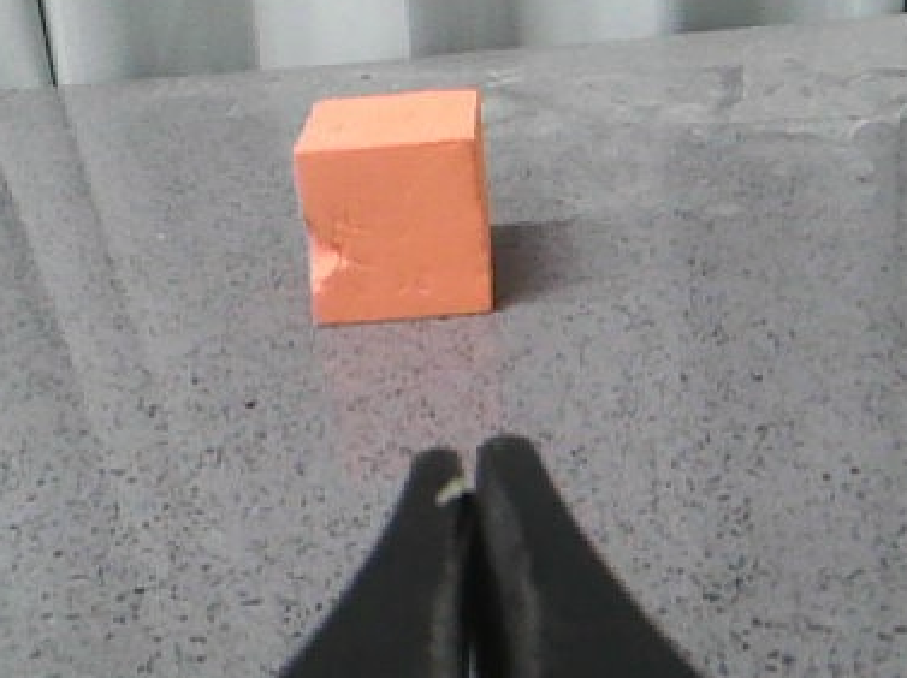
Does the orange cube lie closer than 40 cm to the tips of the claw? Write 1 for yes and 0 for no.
1
